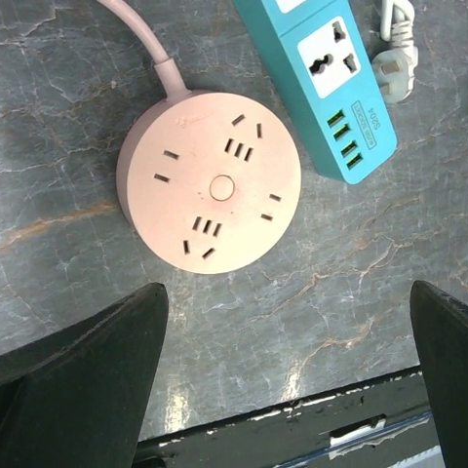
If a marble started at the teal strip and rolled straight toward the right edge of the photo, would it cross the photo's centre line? no
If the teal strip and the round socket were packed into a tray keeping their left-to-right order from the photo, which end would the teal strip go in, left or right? right
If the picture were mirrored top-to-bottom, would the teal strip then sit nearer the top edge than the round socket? no
